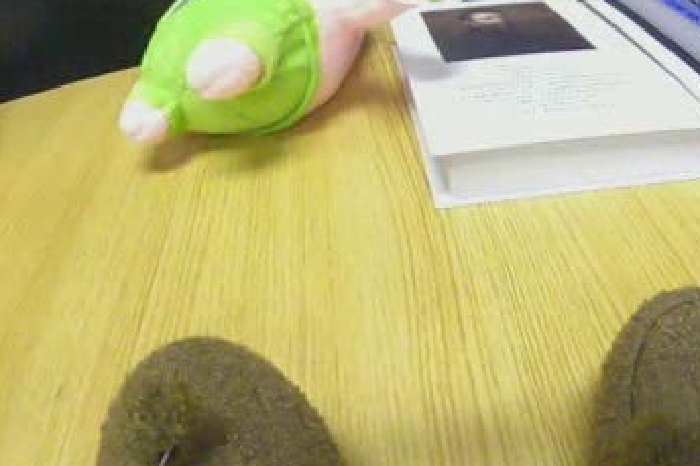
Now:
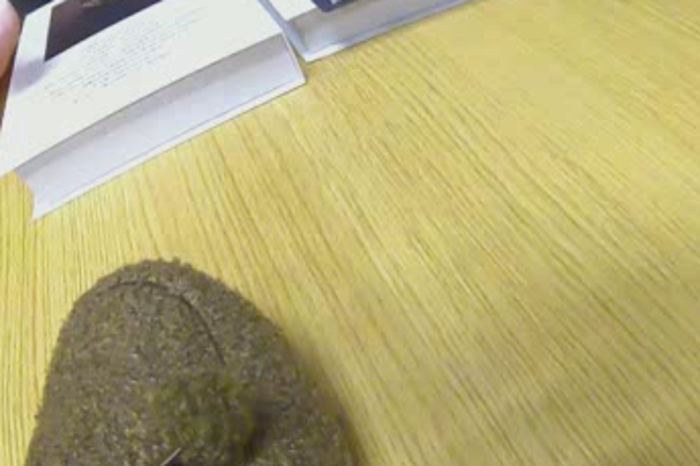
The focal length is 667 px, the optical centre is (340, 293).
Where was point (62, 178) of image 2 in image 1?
[483, 179]
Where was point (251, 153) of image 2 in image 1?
[681, 220]
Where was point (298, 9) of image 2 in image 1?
out of view
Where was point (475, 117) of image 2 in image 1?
out of view
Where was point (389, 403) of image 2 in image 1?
out of view
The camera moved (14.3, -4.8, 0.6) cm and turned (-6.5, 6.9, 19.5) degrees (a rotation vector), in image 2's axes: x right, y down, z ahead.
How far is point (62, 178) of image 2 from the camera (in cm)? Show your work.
Same point in image 1: (483, 179)
Lens distortion: too large to triangulate
Estimated depth ~ 31.3 cm
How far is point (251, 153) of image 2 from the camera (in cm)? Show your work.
Same point in image 1: (681, 220)
Lens distortion: too large to triangulate
Estimated depth ~ 29.6 cm
